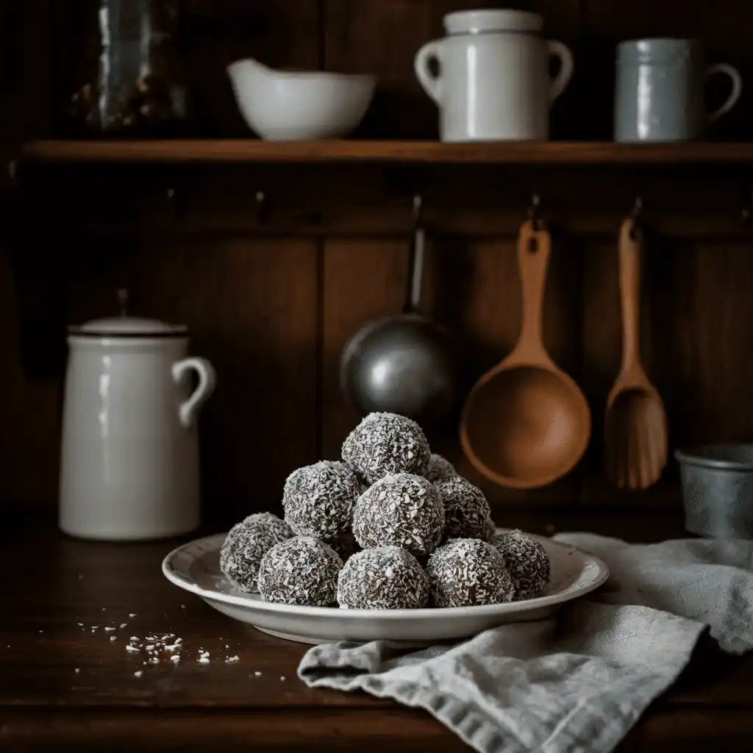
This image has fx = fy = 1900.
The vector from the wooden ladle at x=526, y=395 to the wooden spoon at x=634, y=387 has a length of 0.09 metres.
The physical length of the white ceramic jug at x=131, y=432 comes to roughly 0.17 metres.
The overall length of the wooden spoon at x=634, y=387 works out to 0.22 metres.
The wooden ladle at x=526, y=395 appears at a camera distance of 1.57 metres.
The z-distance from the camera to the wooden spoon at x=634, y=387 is 1.56 metres.
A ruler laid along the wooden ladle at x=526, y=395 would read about 0.22 metres.
